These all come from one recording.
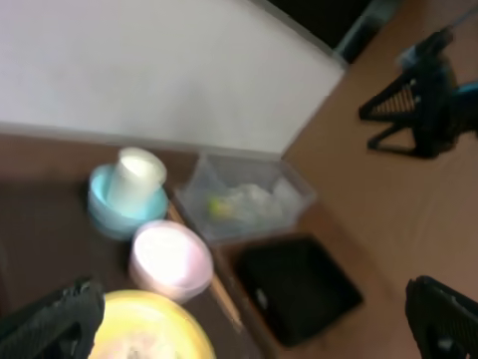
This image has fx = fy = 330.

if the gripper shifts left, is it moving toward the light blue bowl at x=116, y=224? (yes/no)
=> Yes
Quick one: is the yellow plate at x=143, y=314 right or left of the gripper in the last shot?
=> left
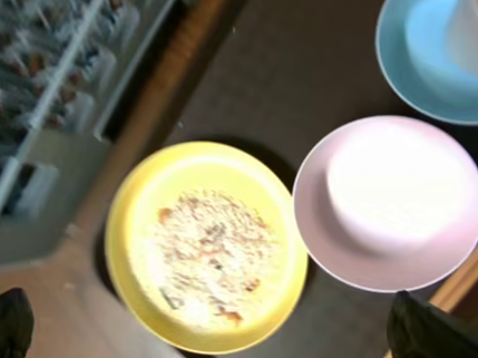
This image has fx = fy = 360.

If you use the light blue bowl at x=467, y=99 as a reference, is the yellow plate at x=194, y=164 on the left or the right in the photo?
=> left
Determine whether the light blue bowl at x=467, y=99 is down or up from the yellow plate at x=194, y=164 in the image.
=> up
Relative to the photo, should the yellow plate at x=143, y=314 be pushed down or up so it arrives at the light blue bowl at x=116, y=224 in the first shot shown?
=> up
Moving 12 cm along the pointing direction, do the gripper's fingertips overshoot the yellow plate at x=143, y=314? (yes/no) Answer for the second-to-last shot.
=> No
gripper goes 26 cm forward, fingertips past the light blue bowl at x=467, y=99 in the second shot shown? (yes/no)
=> Yes
